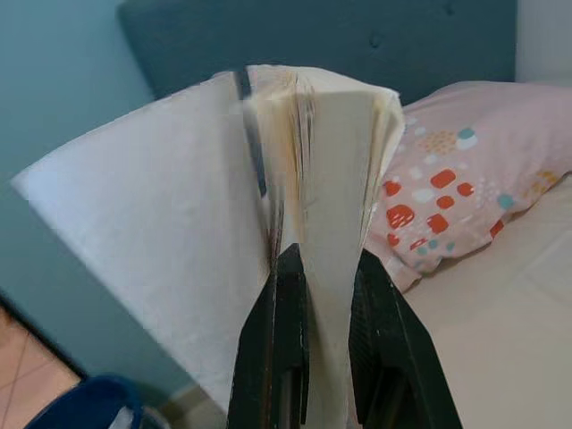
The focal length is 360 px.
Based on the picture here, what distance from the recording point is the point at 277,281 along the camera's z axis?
7.4 cm

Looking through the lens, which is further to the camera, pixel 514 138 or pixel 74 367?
pixel 74 367

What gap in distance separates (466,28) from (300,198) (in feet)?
3.18

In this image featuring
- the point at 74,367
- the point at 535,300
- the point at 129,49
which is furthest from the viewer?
the point at 74,367

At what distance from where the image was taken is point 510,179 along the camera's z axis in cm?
54.2

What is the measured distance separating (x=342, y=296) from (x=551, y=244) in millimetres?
582

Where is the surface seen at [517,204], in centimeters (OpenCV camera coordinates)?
(34.9, -0.9, 54.7)

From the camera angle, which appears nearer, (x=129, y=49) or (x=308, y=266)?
(x=308, y=266)

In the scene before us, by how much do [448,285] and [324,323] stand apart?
1.707 ft

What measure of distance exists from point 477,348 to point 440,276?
0.13m

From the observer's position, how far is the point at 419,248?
50.7 centimetres

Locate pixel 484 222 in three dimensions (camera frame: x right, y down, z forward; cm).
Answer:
(28.8, 1.7, 52.6)

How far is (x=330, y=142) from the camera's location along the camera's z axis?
67mm

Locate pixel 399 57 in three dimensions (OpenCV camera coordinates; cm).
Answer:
(25.0, -33.6, 79.7)

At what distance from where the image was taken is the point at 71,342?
82.8 centimetres

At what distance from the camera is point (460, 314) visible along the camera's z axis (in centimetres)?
49.0

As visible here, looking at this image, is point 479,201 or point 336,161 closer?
point 336,161

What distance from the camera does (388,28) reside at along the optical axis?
76.8cm

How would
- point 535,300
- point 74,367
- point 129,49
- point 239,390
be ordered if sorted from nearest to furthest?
1. point 239,390
2. point 535,300
3. point 129,49
4. point 74,367

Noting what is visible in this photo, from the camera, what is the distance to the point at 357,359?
74mm

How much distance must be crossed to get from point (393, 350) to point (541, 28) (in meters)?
1.10

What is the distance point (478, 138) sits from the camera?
0.56 m

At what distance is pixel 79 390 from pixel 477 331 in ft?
2.79
